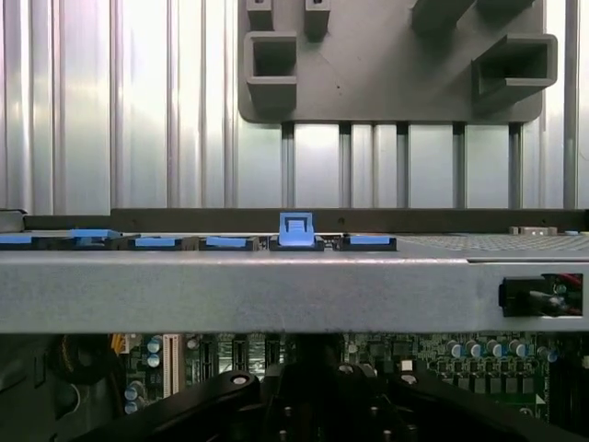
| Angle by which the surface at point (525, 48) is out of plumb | 15 degrees |
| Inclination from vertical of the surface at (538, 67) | 11 degrees |
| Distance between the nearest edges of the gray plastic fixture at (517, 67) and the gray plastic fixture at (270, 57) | 12 centimetres |
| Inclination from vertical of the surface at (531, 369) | 89 degrees |
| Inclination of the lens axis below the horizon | 88 degrees |
